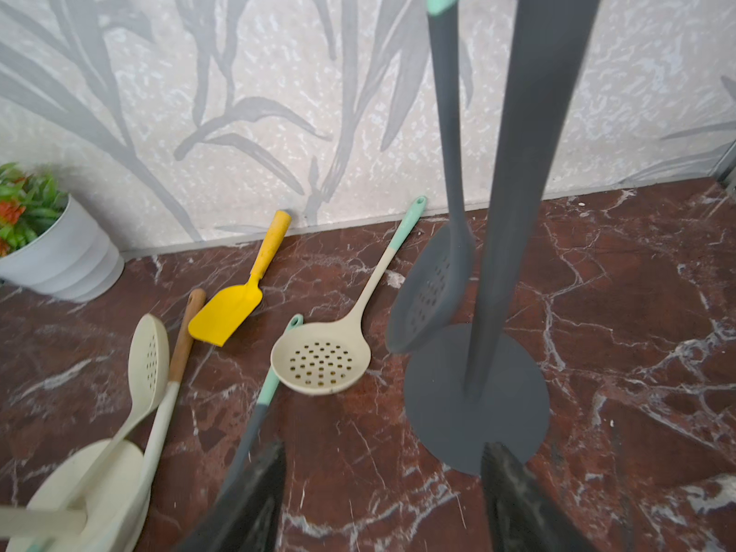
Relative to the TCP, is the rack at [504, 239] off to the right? yes
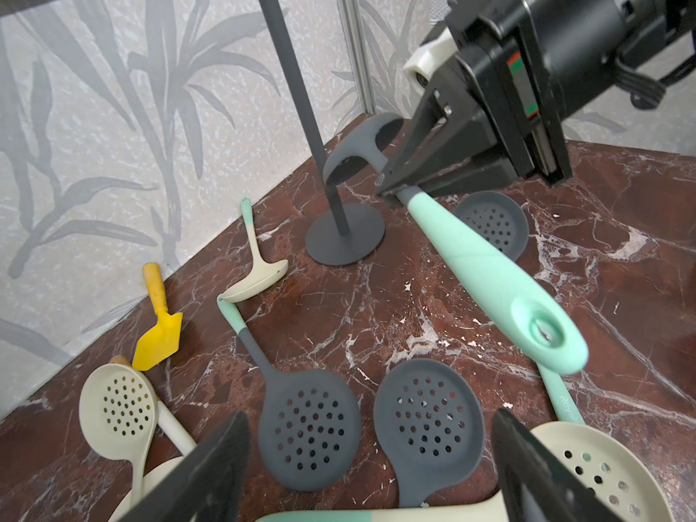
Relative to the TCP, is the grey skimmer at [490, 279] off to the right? yes
